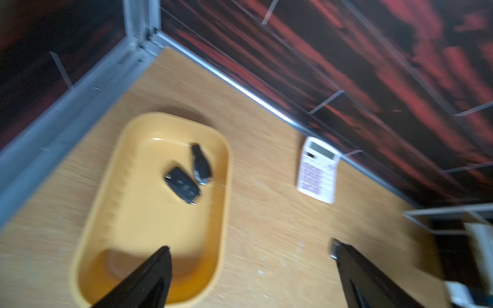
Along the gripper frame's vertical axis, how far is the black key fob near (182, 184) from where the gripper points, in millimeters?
The TCP, moving up or down in the gripper frame to center on the black key fob near (182, 184), needs to go 92 mm down.

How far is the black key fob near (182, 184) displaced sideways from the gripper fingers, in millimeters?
Something like 124 mm to the left.

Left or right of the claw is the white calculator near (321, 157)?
I'd say right.

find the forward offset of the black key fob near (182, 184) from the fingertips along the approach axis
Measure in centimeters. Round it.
The black key fob near (182, 184) is 19 cm ahead.

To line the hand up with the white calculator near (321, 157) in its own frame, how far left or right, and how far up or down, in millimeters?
Aligning the claw with the white calculator near (321, 157) in the tool frame takes 196 mm to the right and 139 mm down.

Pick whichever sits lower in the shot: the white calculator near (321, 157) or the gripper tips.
The gripper tips are lower in the shot.

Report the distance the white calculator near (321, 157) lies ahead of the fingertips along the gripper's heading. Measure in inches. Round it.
Something like 15 in.

